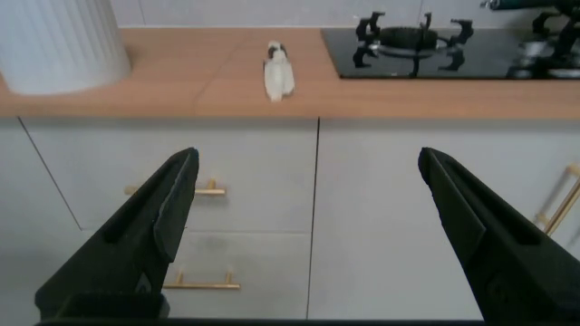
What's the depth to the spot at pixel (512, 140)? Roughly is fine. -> 42 centimetres
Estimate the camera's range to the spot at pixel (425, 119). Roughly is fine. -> 39 centimetres
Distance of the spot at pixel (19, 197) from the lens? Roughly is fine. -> 47 centimetres
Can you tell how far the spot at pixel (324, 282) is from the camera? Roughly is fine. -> 63 centimetres
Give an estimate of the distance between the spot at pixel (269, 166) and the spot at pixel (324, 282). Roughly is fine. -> 34 centimetres
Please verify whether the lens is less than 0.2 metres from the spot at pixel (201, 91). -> No
